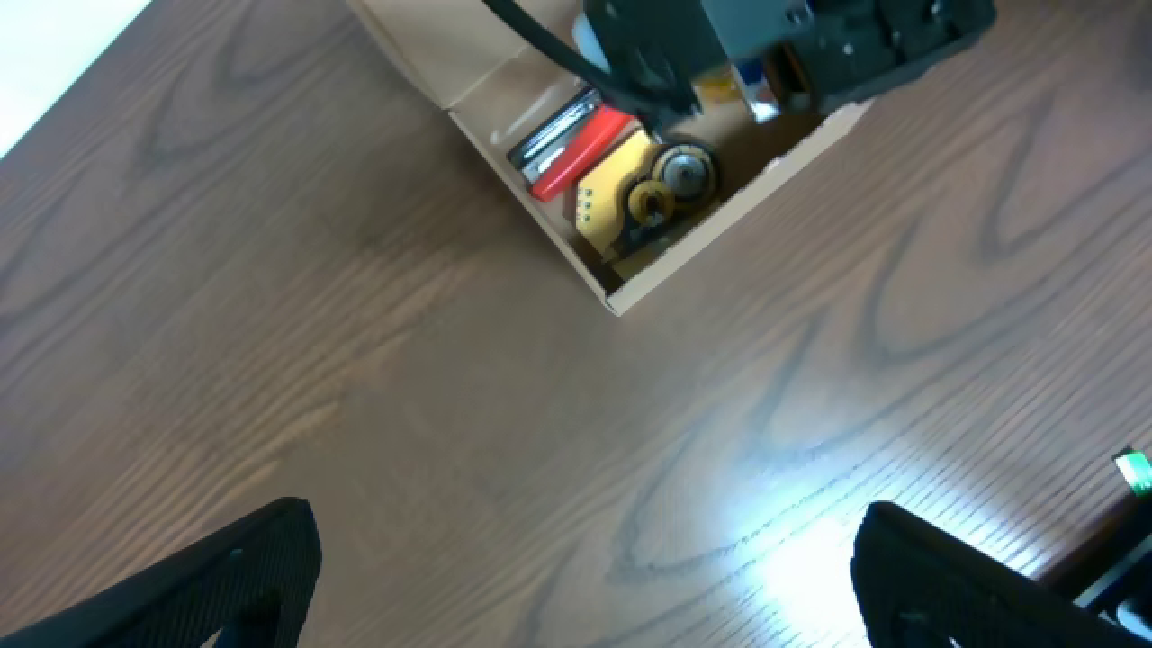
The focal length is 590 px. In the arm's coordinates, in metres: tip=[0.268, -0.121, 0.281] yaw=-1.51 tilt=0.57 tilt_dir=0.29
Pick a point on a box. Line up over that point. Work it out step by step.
Box: at (490, 80)
Where the gripper would land: (641, 422)
Gap right in the image ≈ -0.078 m
Gap up in the image ≈ 0.186 m
Image right, in the arm's axes = (cos(yaw), sin(yaw)) = (cos(-1.51), sin(-1.51)) = (0.061, -0.998)
Image up, in the arm's axes = (-sin(yaw), cos(yaw)) = (0.998, 0.061)
Move = gap right × image right + gap up × image up = -0.078 × (0.061, -0.998) + 0.186 × (0.998, 0.061) = (0.181, 0.089) m
New position = tip + move = (0.268, -0.121) + (0.181, 0.089) = (0.449, -0.032) m
Distance to move = √(0.181² + 0.089²) = 0.202 m
Lined up to begin with (within 0.02 m)? 0.202 ≥ 0.02, so no
